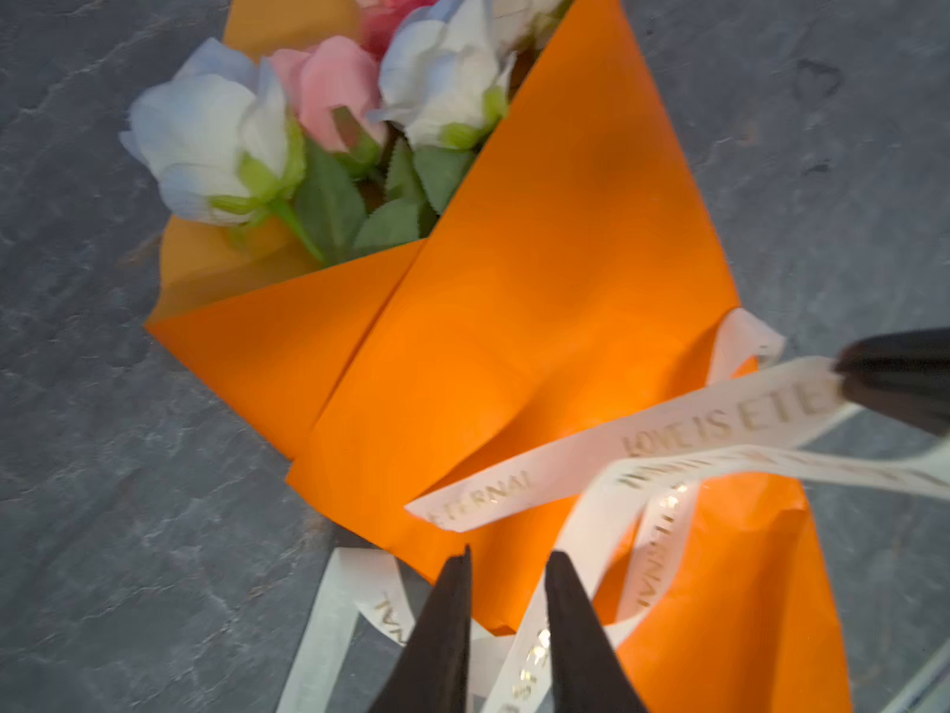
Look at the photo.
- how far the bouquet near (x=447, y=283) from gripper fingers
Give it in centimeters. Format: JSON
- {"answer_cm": 14.2}
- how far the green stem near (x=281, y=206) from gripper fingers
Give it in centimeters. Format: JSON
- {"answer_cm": 19.4}
